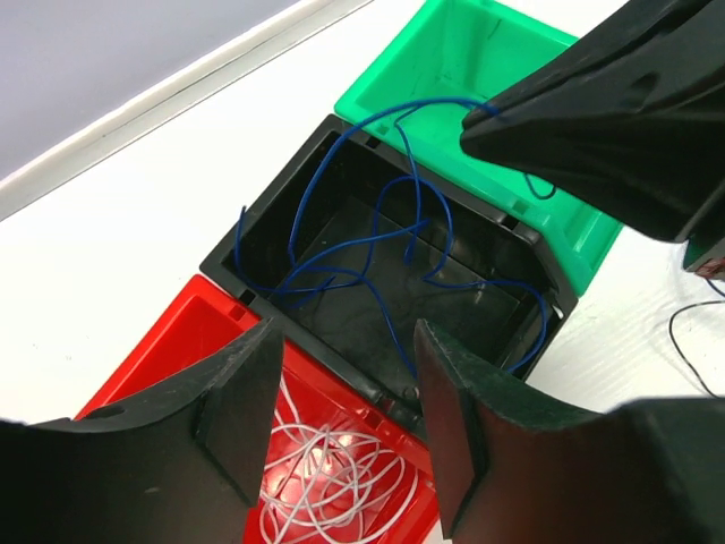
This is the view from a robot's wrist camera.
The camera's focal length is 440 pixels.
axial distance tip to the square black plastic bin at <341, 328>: 0.081 m
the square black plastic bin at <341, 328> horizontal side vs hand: left
